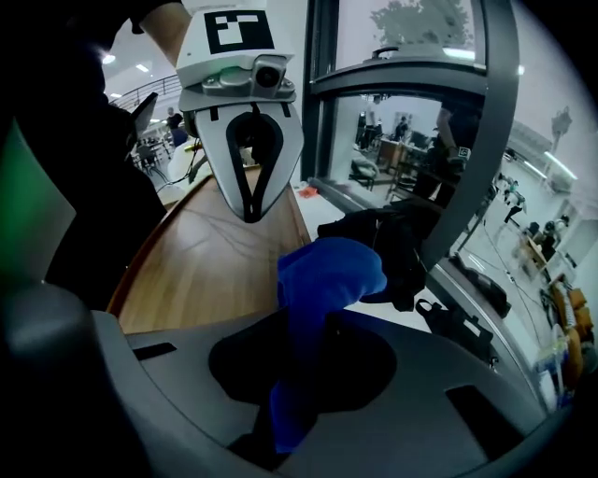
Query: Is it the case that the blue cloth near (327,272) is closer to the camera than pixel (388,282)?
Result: yes
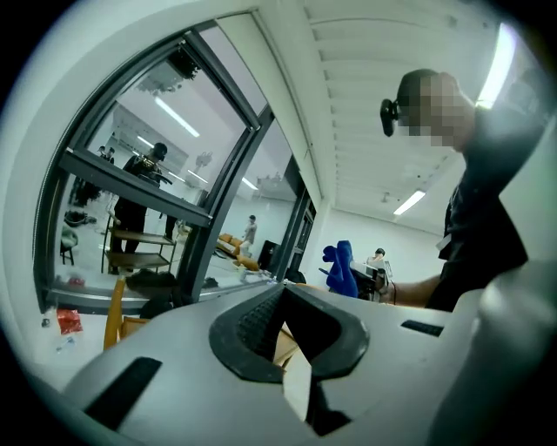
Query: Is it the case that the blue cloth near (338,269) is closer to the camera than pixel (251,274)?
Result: yes
